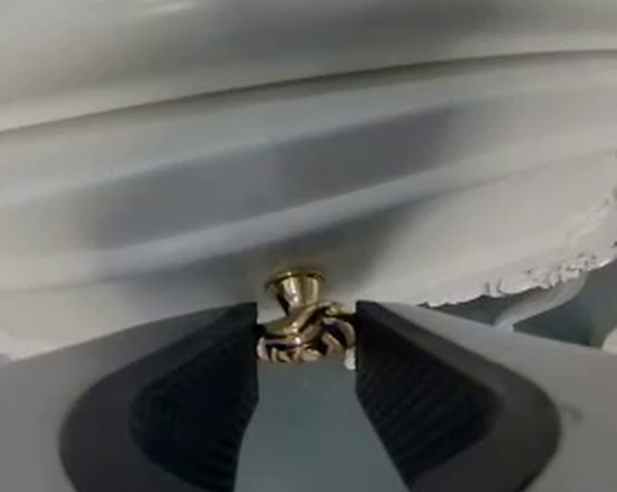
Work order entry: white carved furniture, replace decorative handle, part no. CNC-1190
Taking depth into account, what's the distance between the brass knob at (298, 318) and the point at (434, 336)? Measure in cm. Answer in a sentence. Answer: It comes to 4.4 centimetres.
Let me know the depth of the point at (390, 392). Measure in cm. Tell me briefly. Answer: Roughly 10.9 centimetres.
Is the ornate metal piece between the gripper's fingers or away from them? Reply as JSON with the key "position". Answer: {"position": "between the fingers"}
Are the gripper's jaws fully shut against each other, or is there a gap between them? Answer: There is a gap between them
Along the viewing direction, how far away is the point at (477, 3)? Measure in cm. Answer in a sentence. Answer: The point at (477, 3) sits about 6.8 centimetres away.
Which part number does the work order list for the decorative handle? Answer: CNC-1190
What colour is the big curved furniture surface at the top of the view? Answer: White or off-white
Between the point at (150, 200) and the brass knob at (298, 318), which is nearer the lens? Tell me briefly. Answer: Closer: the point at (150, 200)
